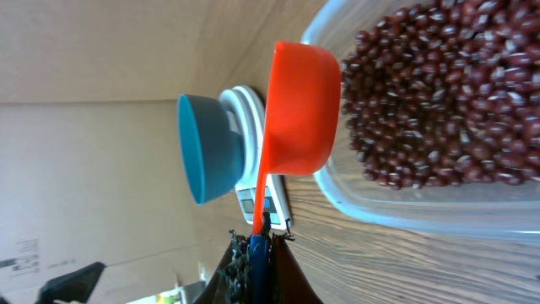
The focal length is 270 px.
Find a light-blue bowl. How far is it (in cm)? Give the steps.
Position in the image: (211, 143)
Opposite edges: (206, 97), (217, 196)
Apparent size = √((217 - 206)² + (196 - 97)²) = 100 px
Physical size ≈ 13.9 cm
Depth = focal length × physical size / apparent size = 270 × 13.9 / 100 = 37.5 cm
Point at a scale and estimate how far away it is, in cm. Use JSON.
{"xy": [239, 98], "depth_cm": 38.6}
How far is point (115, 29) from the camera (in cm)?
59.1
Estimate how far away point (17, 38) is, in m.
0.567
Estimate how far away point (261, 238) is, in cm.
8.4
